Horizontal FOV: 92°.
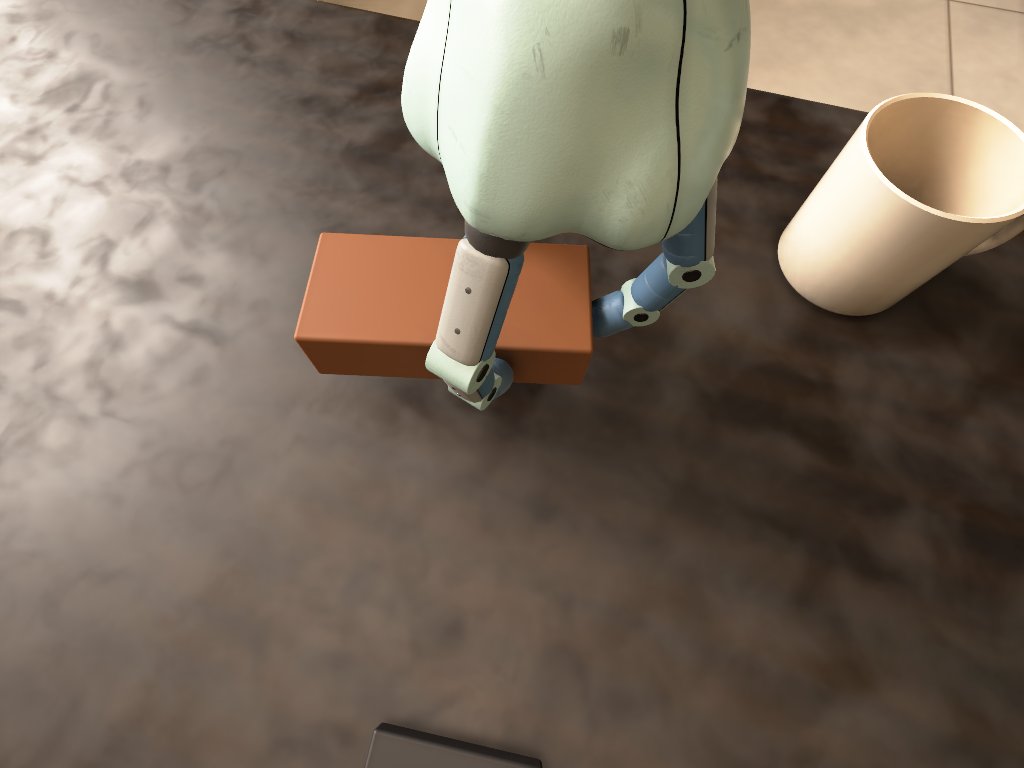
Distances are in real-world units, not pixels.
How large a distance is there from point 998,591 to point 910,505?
56 millimetres

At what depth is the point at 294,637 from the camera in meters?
0.253

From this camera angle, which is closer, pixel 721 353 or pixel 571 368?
pixel 571 368

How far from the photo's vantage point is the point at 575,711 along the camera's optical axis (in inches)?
9.49

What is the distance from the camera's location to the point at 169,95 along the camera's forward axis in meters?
0.405

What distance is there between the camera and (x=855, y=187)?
0.858 feet

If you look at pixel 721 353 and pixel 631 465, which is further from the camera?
pixel 721 353

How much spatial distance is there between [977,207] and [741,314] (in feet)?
0.441

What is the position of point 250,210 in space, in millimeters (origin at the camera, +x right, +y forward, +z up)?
(-192, 360, 127)

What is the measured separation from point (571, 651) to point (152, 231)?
393 millimetres

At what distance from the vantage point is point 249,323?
0.324m

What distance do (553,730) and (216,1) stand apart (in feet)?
2.082

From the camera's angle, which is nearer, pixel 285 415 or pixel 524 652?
pixel 524 652

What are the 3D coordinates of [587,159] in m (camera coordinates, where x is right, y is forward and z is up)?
(0.017, 0.109, 0.050)

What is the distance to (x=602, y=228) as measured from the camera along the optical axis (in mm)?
122

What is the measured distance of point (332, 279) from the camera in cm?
22.3

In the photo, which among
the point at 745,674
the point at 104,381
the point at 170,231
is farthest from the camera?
the point at 170,231

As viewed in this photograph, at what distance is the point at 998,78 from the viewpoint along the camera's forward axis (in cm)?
109.5

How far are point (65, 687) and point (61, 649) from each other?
0.019 m

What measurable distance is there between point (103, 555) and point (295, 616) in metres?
0.114

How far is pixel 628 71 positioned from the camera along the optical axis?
9.8 cm

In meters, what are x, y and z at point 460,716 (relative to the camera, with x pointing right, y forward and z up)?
(-0.025, 0.240, -0.163)

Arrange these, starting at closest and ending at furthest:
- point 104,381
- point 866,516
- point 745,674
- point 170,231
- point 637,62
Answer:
1. point 637,62
2. point 745,674
3. point 866,516
4. point 104,381
5. point 170,231
